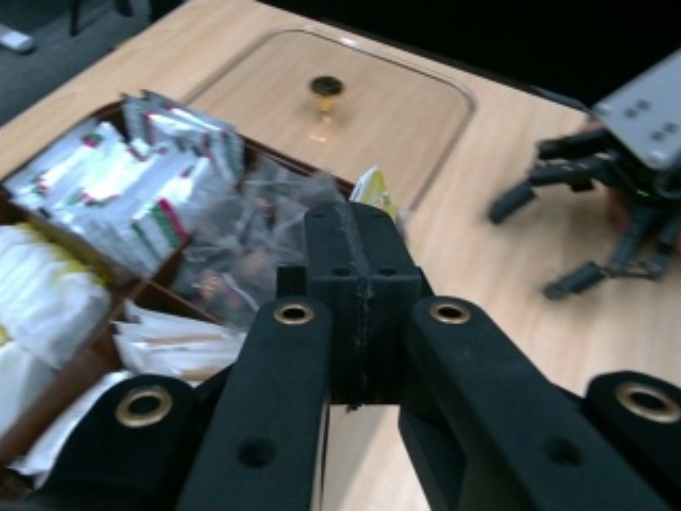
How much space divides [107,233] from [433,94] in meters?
0.351

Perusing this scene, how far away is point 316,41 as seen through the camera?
0.525 meters

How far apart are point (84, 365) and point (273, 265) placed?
0.119m

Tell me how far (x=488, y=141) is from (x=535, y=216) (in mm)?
93

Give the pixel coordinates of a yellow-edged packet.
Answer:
(371,190)

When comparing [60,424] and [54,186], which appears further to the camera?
[54,186]

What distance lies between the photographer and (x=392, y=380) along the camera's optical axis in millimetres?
94

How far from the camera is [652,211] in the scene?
31.7cm

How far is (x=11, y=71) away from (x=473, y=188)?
183.0 cm

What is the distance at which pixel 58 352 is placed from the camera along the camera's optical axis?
10.75 inches

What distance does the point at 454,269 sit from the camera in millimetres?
362

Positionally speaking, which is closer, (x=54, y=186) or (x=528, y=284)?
(x=54, y=186)

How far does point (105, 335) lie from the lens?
253 mm

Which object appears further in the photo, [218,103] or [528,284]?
[218,103]

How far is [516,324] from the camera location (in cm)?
34.0

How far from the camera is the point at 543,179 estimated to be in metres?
0.359

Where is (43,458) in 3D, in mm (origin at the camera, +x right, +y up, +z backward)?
(-148, -101, -219)

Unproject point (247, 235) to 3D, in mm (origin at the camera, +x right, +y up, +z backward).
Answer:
(-60, 13, -293)
